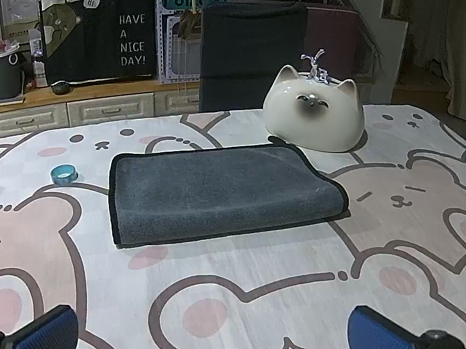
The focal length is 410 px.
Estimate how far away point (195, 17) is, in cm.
198.1
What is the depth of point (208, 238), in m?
0.489
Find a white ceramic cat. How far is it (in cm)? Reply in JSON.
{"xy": [313, 111], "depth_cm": 63.0}
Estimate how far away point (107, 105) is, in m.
2.143
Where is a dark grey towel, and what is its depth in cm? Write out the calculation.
Location: (230, 190)
Opposite edges: (109, 201), (340, 185)
Size in the image = √((340 - 109)² + (201 - 185)²) = 232 px
Physical size ≈ 30.1 cm
Distance = focal length · physical size / size in the image = 410 · 30.1 / 232 = 53.2 cm
